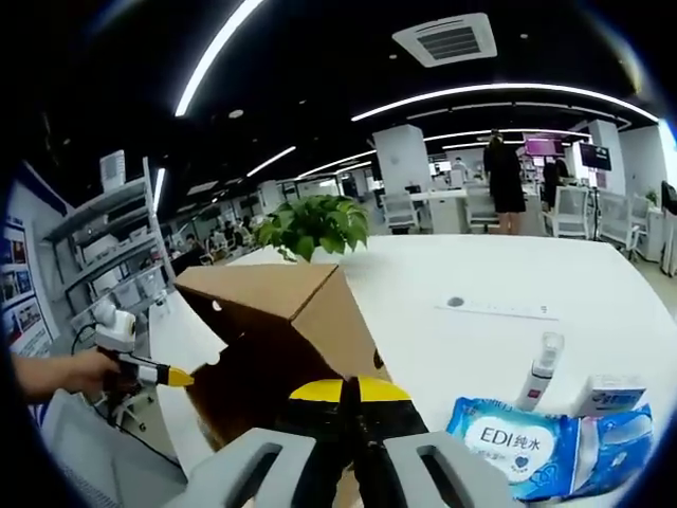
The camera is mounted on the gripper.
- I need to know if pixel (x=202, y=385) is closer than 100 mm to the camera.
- No
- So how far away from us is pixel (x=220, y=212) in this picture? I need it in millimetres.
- 5298 mm
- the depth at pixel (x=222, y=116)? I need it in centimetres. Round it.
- 240 cm
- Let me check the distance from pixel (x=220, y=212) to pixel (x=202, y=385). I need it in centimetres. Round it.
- 629 cm
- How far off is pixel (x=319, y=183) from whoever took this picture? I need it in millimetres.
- 5484 mm
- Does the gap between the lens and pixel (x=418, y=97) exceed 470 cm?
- No
